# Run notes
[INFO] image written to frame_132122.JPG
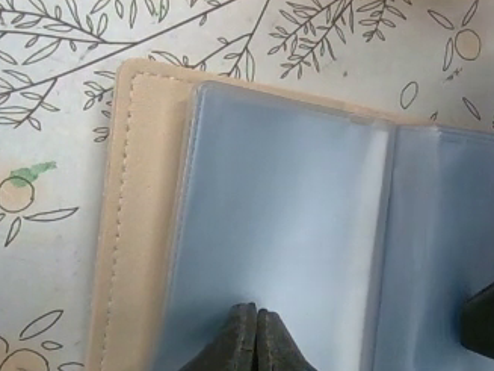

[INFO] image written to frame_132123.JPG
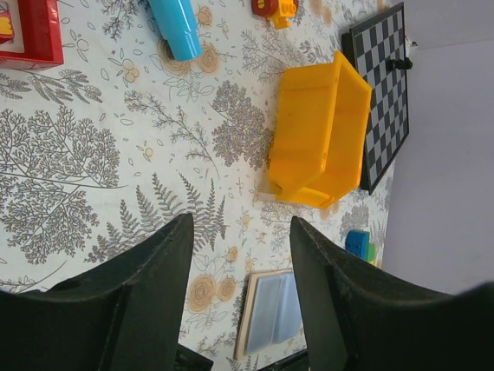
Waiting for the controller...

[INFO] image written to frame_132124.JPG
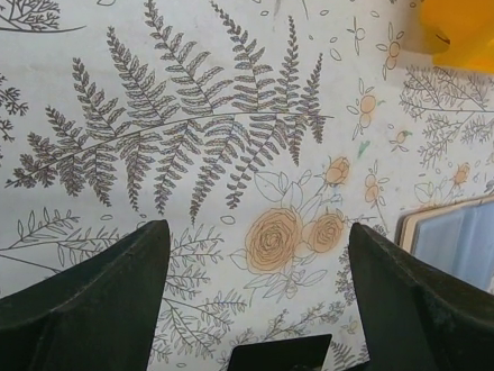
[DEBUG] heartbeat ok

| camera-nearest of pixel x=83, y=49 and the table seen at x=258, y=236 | pixel x=83, y=49 |
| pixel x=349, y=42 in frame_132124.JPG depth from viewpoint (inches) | 9 |
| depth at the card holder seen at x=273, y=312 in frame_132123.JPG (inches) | 18 |
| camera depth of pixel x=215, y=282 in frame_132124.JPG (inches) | 9 |
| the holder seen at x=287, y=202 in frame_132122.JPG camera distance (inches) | 6 |
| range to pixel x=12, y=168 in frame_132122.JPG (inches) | 5 |
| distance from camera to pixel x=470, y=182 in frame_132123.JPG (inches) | 31 |
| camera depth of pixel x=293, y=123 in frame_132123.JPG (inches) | 16 |
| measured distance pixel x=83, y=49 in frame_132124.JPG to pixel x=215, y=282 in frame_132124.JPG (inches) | 5 |
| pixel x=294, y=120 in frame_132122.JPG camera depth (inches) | 6 |
